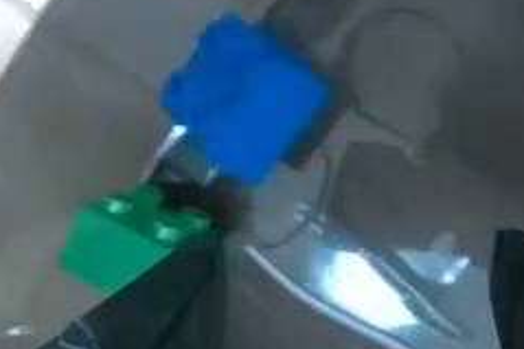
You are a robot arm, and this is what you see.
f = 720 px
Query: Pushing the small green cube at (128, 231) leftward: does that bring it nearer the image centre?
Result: no
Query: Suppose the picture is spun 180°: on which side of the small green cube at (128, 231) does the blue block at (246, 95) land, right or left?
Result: left
